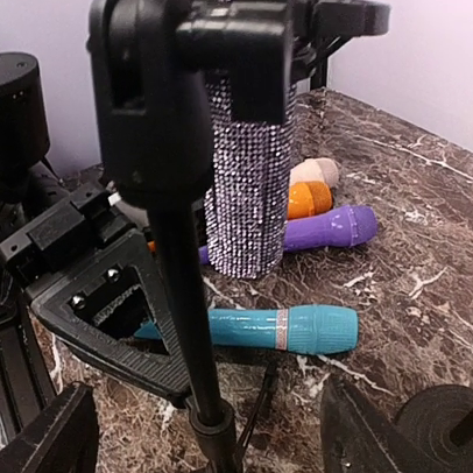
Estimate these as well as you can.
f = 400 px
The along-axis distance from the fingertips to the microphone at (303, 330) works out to 174mm.
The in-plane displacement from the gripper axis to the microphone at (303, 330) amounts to 78mm to the right and 145mm down.
